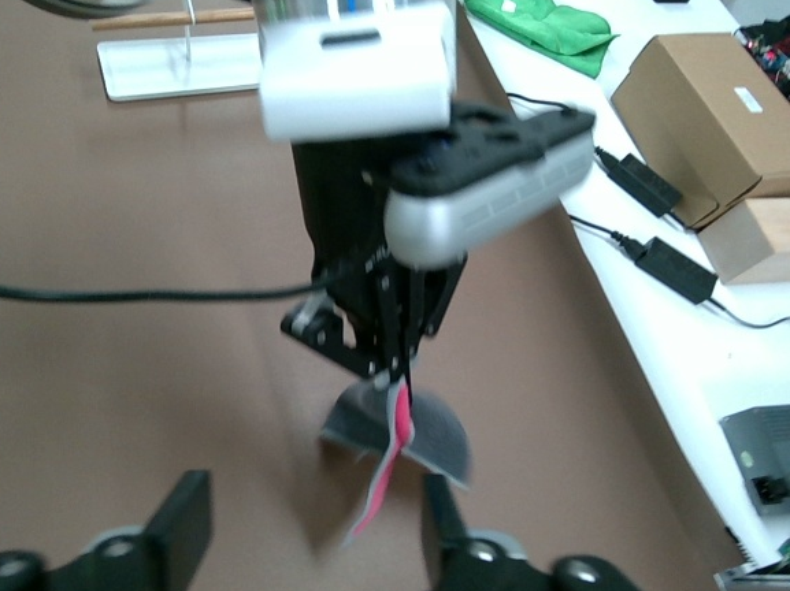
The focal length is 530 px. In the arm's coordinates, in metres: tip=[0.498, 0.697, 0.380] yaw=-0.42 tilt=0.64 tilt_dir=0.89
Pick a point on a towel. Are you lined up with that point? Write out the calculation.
Towel: pixel (396, 446)
Where the gripper would land, going straight down: (265, 563)
Offset right in the image ≈ 0.081 m
Offset up in the image ≈ 0.067 m
Image right, in the arm's axes = (cos(yaw), sin(yaw)) = (cos(-0.42), sin(-0.42)) = (0.913, -0.408)
Image up, in the arm's axes = (-sin(yaw), cos(yaw)) = (0.408, 0.913)
Move = offset right · image right + offset up · image up = 0.081 · (0.913, -0.408) + 0.067 · (0.408, 0.913) = (0.101, 0.028) m
New position = tip + move = (0.498, 0.697) + (0.101, 0.028) = (0.599, 0.725) m
Length of the move = √(0.101² + 0.028²) = 0.105 m
Lined up (within 0.02 m)? 0.105 ≥ 0.02, so no
